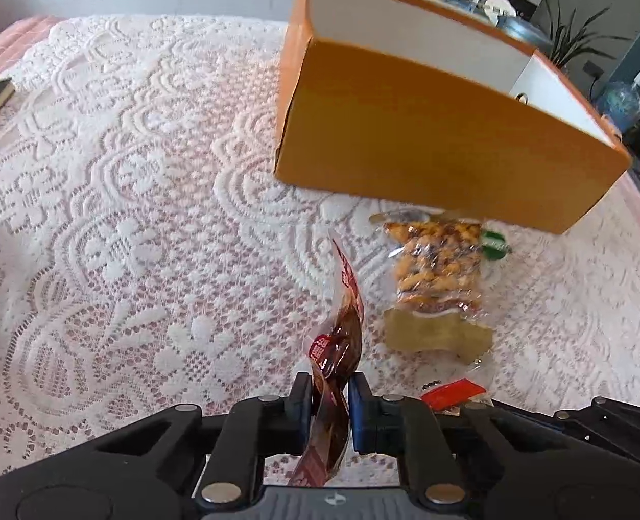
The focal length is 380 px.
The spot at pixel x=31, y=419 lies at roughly 14.5 centimeters from the camera.
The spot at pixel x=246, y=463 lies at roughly 6.8 centimeters from the camera.
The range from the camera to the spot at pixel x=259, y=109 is 32.7 centimeters.
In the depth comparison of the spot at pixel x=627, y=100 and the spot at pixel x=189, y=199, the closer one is the spot at pixel x=189, y=199.
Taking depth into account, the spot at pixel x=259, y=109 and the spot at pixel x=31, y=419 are 30.0 centimeters apart.
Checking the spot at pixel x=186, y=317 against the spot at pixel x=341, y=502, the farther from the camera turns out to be the spot at pixel x=186, y=317.
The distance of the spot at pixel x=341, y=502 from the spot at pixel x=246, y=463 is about 2.2 centimeters.
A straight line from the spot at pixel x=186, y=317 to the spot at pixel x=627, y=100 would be 267.4 centimeters long.
